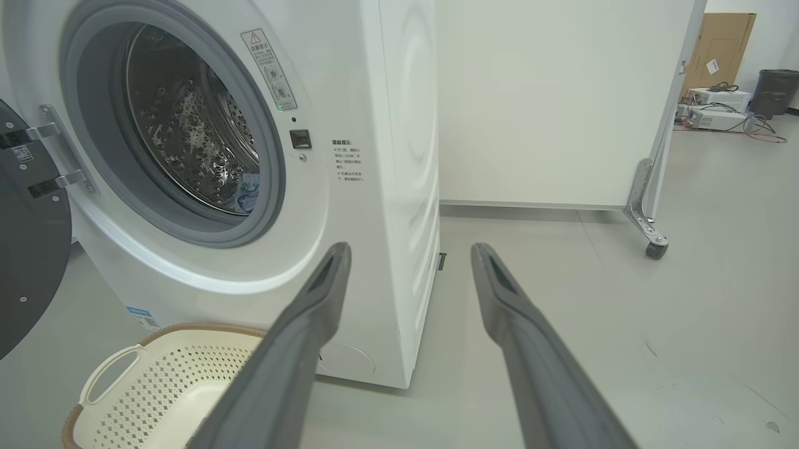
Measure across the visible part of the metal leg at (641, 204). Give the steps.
True size ~ 22.8 cm
Endpoints: (635, 172), (652, 257)
Size in the image = sqrt((652 - 635)**2 + (257 - 172)**2) = 87 px
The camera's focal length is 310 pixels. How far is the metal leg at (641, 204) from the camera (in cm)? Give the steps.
Distance from the camera = focal length * true size / size in the image = 310 * 22.8 / 87 = 81.2 cm
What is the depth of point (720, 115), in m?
1.672
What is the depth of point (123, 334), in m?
0.693
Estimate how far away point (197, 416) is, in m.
0.509
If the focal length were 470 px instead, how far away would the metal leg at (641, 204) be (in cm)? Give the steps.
Distance from the camera = focal length * true size / size in the image = 470 * 22.8 / 87 = 123.2 cm
